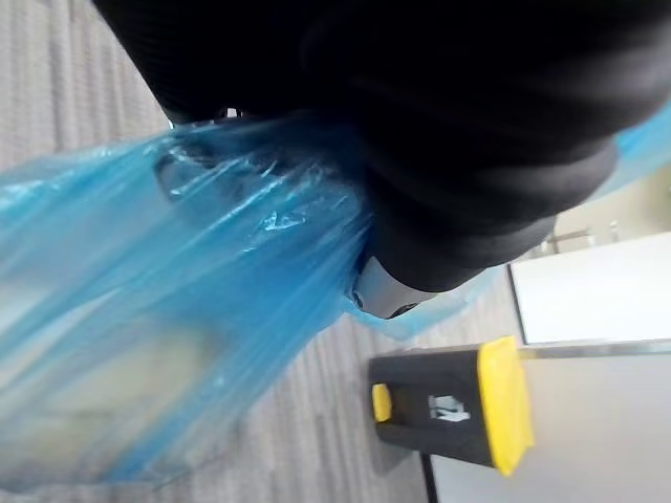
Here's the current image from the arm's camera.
1. I need the actual distance from the point at 442,406 to the point at 120,367, not the on-screen one. Tell me briefly.
About 109.6 cm, straight-line.
2. Which is nearer in depth, the point at 300,486 or the point at 365,347? Answer in a sentence.
The closer one is the point at 300,486.
3. Find out if the point at 120,200 is farther than 5 cm from the camera
(Y/N)
Y
4. Is the point at 442,406 or the point at 23,95 the nearer one? Tell me briefly.
The point at 23,95, I think.
5. Distance of the point at 396,371 relative to the point at 120,200? Tell me briefly.
About 117.3 cm, straight-line.
6. Estimate depth: the point at 120,367. Tell me briefly.
About 8.8 cm from the camera.
7. What's the camera's distance to the point at 396,371? Tell me briefly.
Depth: 114.5 cm.
